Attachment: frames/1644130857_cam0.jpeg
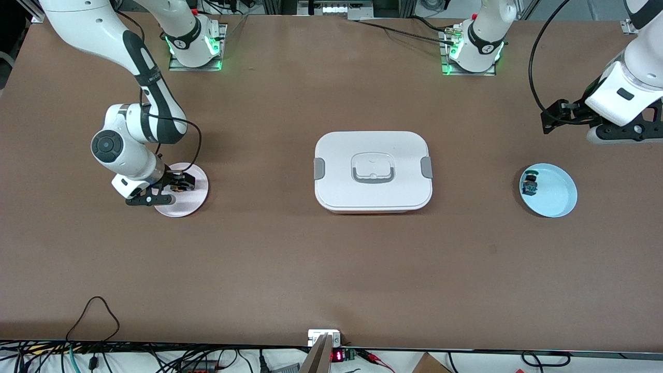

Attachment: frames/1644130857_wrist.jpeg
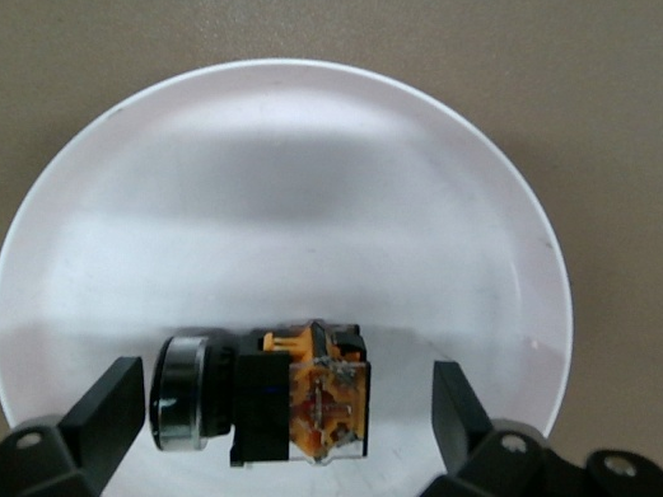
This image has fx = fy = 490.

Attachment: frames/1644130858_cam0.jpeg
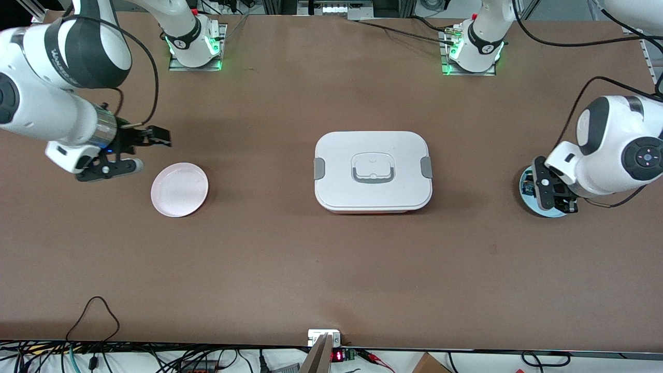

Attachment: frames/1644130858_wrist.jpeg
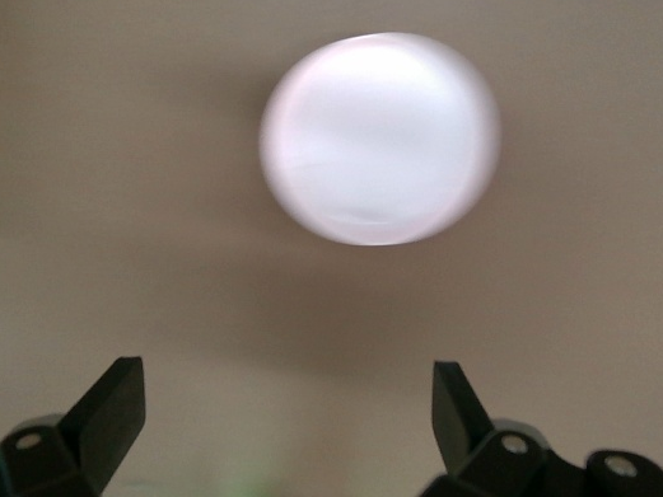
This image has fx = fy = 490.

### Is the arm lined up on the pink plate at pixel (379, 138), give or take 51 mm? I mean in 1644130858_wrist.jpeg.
no

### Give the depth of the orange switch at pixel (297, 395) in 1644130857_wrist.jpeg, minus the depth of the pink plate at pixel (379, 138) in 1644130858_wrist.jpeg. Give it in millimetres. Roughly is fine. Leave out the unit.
-283

